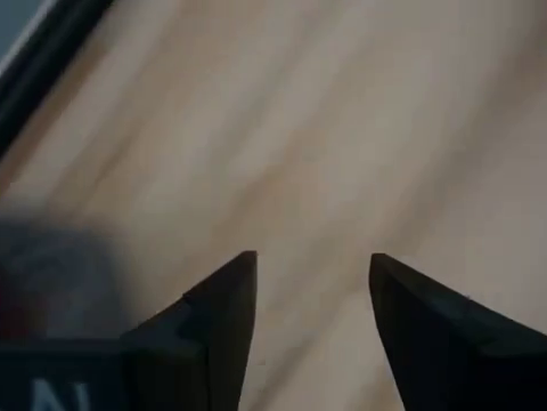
> Give the 3D distance separating the spot at (x=24, y=178) and the spot at (x=56, y=23).
1) 11 centimeters
2) 17 centimeters
1)
> Estimate the distance between the camera and the spot at (x=243, y=104).
1) 26 centimeters
2) 14 centimeters
3) 49 centimeters
1)
> Distance of the spot at (x=5, y=40) relative to the spot at (x=288, y=389)?
1) 30 centimeters
2) 55 centimeters
3) 17 centimeters
1)
> Give an estimate of the distance between the spot at (x=512, y=56) and the spot at (x=243, y=104).
1) 19 centimeters
2) 9 centimeters
1)
> Determine whether the spot at (x=288, y=389) is positioned at a distance of less than 17 centimeters from the camera.
1) Yes
2) No
2)
